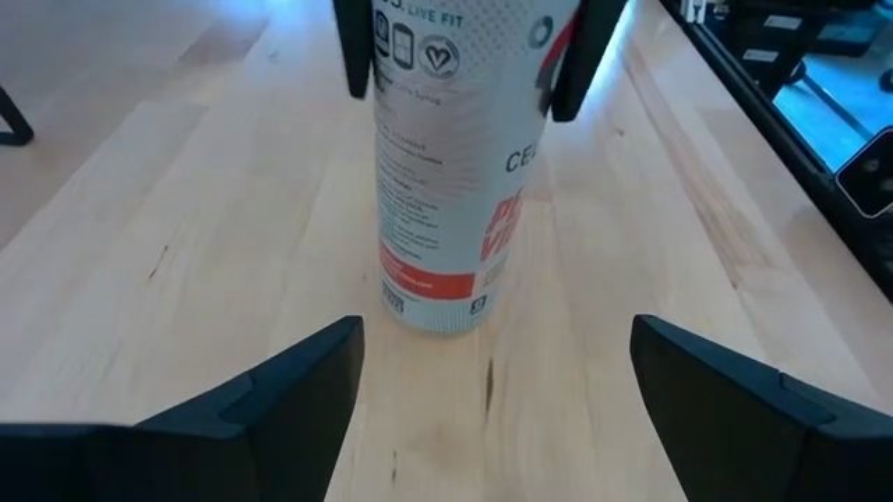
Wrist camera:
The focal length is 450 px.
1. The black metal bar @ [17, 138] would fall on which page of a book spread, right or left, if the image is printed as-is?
left
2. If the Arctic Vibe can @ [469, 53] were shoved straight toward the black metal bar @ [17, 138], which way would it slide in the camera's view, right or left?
left
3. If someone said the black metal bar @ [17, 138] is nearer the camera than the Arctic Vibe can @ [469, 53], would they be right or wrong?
wrong
